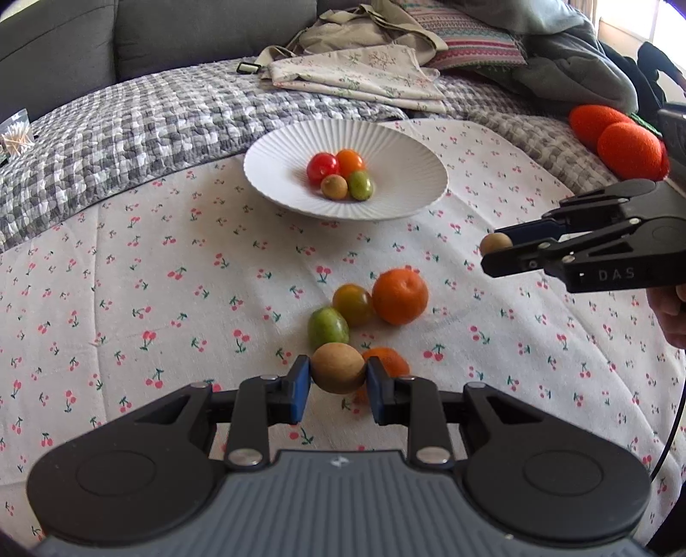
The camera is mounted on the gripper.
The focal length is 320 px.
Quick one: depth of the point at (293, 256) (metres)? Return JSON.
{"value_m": 0.271}
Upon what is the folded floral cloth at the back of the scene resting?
The grey checked blanket
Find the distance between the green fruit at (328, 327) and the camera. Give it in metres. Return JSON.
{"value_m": 0.204}
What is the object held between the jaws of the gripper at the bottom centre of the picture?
It is a small, round, tan-brown fruit.
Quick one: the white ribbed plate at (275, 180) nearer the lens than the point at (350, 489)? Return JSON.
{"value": false}
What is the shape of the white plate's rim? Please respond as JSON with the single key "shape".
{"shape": "round"}
